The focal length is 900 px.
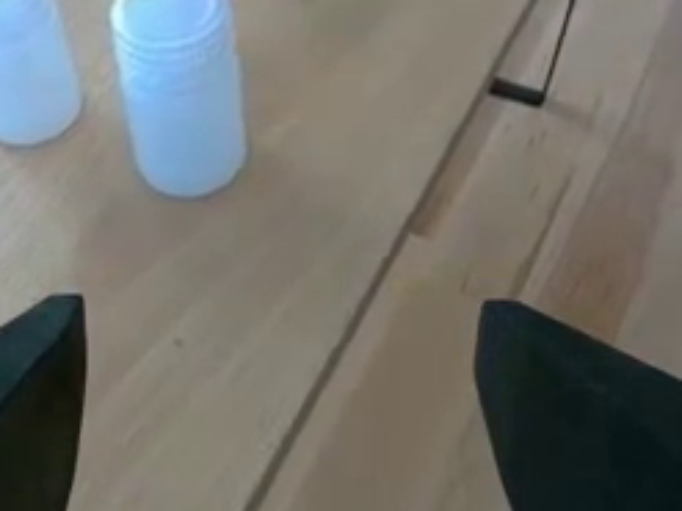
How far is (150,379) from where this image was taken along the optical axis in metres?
0.231

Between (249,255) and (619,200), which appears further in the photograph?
(619,200)

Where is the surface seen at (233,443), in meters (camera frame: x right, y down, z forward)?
(-0.027, 0.046, 0.222)

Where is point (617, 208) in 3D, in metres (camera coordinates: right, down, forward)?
(0.132, -0.024, 0.456)

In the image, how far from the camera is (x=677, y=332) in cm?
41.7

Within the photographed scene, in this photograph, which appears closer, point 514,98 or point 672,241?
point 672,241

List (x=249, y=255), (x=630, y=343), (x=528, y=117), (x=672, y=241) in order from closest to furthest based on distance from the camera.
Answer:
(x=249, y=255)
(x=630, y=343)
(x=672, y=241)
(x=528, y=117)

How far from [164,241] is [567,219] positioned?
0.252m

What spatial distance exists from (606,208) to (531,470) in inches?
14.85

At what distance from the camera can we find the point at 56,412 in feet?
0.290

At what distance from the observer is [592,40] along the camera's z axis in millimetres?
528

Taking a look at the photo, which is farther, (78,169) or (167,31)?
(78,169)

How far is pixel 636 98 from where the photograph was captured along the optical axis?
0.500 m

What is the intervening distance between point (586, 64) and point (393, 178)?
284 millimetres

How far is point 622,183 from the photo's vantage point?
46.6 cm

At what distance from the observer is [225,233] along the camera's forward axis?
25.8cm

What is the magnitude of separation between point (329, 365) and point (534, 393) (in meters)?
0.146

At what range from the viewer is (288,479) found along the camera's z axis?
1.219 feet

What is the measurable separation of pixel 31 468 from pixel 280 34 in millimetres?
247

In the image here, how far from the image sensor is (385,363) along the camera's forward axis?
0.404 m

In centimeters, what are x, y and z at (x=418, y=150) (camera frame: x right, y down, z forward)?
(2.3, -3.2, 27.8)

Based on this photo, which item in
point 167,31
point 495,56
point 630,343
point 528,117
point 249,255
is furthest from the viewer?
point 528,117

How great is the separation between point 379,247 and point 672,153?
0.274m
